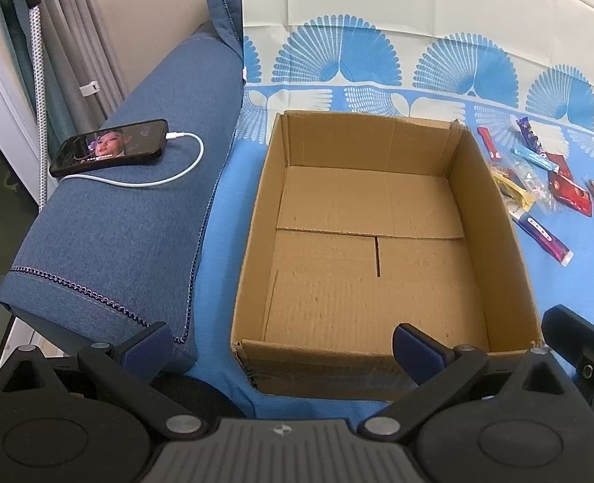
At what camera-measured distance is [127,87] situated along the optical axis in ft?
3.040

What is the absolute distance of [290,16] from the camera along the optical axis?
1.906 feet

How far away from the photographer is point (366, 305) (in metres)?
0.376

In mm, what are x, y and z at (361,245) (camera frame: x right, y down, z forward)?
(83, 5, 432)

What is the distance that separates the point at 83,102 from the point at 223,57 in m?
0.406

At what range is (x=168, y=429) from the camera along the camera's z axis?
5.5 cm

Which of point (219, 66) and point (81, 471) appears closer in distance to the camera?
point (81, 471)

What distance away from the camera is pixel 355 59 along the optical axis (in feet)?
2.034

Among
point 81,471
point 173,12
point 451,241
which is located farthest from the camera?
point 173,12

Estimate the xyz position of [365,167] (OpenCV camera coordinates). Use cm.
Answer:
(10.7, -11.5, 51.2)

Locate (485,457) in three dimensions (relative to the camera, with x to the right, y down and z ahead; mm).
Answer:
(34, 39, 45)

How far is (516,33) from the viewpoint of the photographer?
1.736ft

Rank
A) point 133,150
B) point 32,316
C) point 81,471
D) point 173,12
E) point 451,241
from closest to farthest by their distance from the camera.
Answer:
point 81,471 < point 32,316 < point 133,150 < point 451,241 < point 173,12

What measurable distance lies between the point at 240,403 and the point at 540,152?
2.308 feet

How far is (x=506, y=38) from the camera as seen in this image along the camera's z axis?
541 mm

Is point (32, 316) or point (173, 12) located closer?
point (32, 316)

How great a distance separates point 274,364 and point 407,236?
0.853ft

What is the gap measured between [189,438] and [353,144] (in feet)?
1.561

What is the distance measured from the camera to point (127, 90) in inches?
36.71

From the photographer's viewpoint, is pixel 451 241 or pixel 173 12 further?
pixel 173 12

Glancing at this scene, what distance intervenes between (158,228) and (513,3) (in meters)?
0.824

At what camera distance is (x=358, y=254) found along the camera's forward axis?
1.389 feet

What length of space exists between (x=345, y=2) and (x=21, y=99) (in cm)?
91.4
